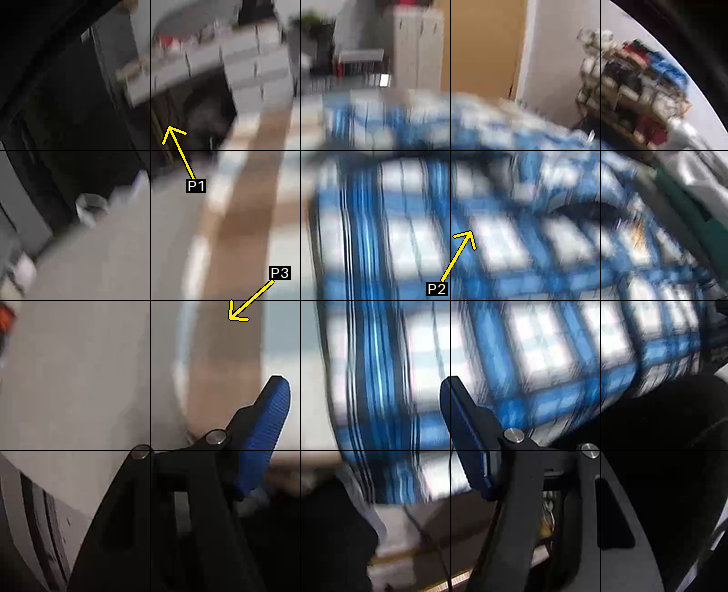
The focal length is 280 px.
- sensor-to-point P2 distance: 0.224 m
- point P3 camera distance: 0.187 m
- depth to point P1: 1.102 m
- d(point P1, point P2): 1.862 m
